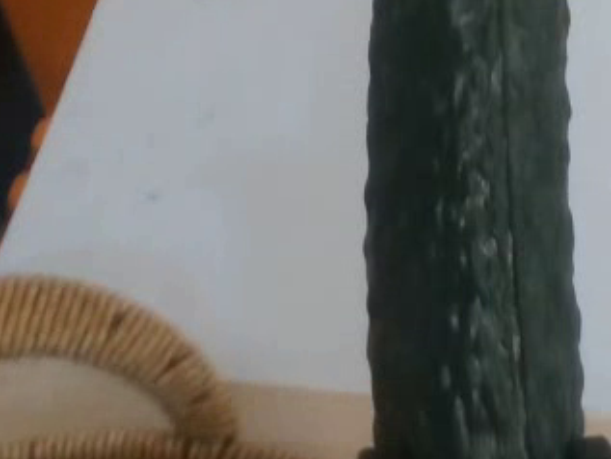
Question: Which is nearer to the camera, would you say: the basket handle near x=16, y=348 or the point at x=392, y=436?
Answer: point at x=392, y=436

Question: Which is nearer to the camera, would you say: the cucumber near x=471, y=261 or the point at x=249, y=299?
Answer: cucumber near x=471, y=261

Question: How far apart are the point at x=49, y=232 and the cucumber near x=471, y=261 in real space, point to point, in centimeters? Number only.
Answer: 34.0

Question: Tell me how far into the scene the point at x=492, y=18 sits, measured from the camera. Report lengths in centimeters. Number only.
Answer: 16.8

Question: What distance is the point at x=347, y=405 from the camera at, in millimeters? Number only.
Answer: 387

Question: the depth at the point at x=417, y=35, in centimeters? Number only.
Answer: 16.7

